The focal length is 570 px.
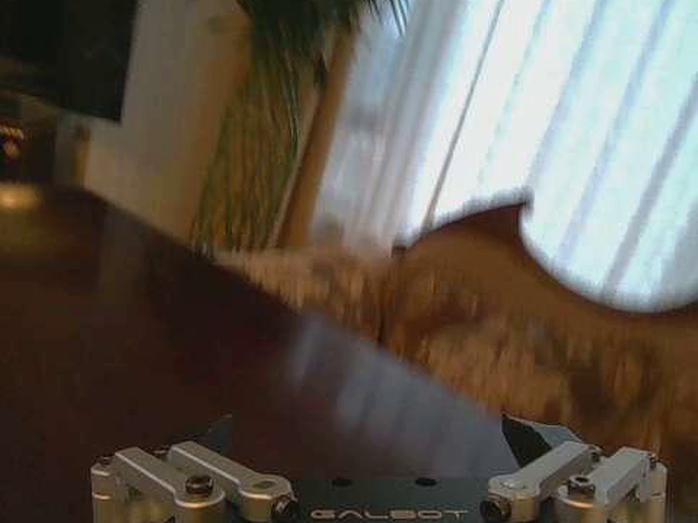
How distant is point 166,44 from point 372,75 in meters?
0.897

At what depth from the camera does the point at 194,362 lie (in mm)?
385

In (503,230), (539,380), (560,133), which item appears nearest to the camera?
(539,380)

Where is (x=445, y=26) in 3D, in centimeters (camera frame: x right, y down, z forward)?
(39.1, -95.3, 237.5)

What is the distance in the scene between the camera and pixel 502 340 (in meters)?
1.335

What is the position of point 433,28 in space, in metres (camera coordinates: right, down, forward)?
(0.348, -0.959, 2.406)

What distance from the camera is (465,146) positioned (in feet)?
7.674

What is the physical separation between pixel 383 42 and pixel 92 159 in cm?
134.6

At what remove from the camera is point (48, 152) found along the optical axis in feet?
7.728

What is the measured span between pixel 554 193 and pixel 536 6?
0.692 metres

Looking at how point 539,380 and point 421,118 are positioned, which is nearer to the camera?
point 539,380

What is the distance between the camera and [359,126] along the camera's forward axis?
2642 mm

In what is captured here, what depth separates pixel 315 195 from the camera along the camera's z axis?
8.969 feet

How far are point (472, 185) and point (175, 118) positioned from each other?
138.6 centimetres

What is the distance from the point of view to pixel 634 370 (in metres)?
1.282

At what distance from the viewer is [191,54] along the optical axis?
2602mm

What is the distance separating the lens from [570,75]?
210.6cm

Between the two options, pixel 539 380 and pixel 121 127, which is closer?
pixel 539 380

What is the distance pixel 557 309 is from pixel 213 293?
3.898 feet

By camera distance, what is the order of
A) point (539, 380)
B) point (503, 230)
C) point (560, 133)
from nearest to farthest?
point (539, 380) < point (503, 230) < point (560, 133)

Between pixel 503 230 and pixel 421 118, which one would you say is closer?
pixel 503 230

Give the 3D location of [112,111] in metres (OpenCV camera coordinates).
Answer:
(-0.889, -0.565, 2.163)

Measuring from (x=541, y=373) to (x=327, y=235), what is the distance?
65.16 inches
